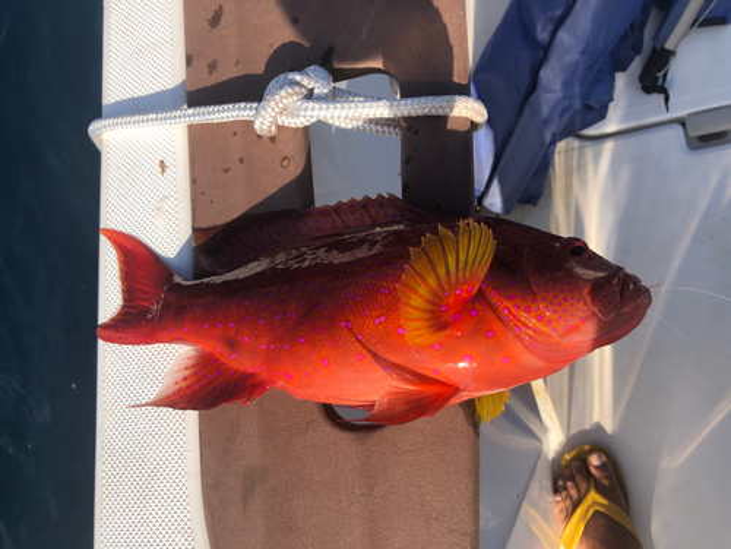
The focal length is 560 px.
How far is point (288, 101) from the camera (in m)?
0.52
